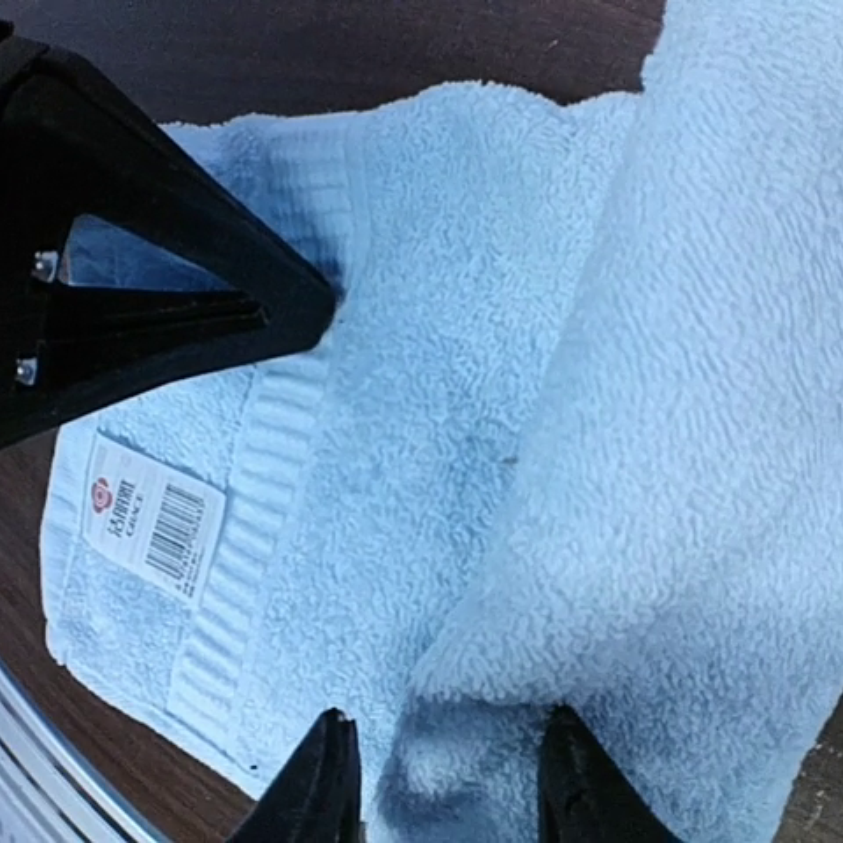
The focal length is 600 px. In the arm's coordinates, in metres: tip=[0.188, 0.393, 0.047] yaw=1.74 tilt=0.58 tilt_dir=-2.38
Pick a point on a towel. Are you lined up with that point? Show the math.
Towel: at (594, 457)
Spot straight below the gripper: (447, 736)
Gap right in the image ≈ 0.025 m
Gap up in the image ≈ 0.049 m
Image right, in the arm's axes = (cos(yaw), sin(yaw)) = (cos(1.74), sin(1.74)) = (-0.168, 0.986)
Image up, in the arm's axes = (-sin(yaw), cos(yaw)) = (-0.986, -0.168)
Move = gap right * image right + gap up * image up = 0.025 * (-0.168, 0.986) + 0.049 * (-0.986, -0.168) = (-0.053, 0.016) m
Target = tip + move = (0.188, 0.393) + (-0.053, 0.016) = (0.135, 0.409) m
Length of the move = sqrt((-0.053)^2 + 0.016^2) = 0.055 m
Lined up (within 0.02 m)? 0.055 >= 0.02, so no
